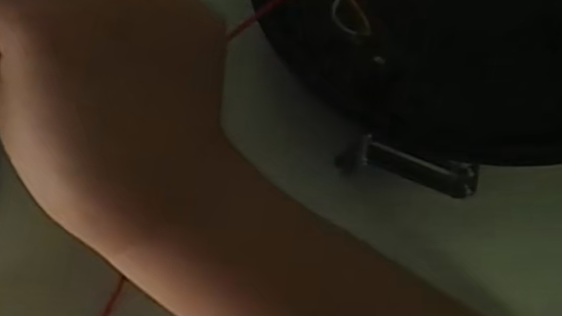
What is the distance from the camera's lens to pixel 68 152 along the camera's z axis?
0.187 metres

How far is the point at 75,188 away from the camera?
0.191 m

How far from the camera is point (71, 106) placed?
0.184 metres

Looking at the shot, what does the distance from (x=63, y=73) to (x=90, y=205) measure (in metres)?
0.040

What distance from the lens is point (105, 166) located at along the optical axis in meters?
0.190

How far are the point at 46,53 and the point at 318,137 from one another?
0.510 ft

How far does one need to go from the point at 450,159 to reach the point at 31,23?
0.643ft

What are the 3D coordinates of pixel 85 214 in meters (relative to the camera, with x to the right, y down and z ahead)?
(-0.057, 0.016, 0.193)

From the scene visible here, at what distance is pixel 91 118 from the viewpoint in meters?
0.187

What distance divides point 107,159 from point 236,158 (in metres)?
0.046

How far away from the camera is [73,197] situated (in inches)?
7.55

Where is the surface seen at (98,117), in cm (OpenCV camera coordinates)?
(-5.3, -1.2, 18.7)

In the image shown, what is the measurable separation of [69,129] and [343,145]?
0.500ft

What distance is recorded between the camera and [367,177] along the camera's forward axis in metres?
0.304

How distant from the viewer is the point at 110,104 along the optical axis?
0.188 m

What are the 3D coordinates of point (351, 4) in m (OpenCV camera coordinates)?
(0.036, -0.078, 0.304)

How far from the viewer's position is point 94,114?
187 mm
